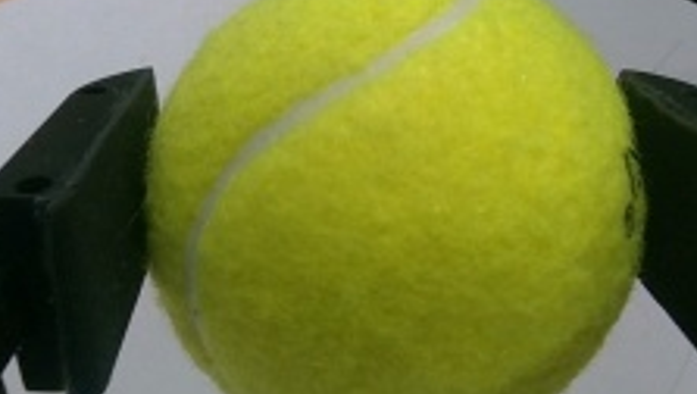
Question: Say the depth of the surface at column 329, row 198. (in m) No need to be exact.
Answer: I'd estimate 0.08 m.

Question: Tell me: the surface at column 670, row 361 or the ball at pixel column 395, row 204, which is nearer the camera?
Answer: The ball at pixel column 395, row 204 sits closer.

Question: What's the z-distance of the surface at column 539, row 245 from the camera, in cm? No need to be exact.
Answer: Roughly 8 cm from the viewpoint.

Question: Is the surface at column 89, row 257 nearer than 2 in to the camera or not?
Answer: No.

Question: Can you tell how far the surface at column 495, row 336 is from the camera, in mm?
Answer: Depth: 79 mm.

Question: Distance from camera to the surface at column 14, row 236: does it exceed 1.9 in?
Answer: Yes.

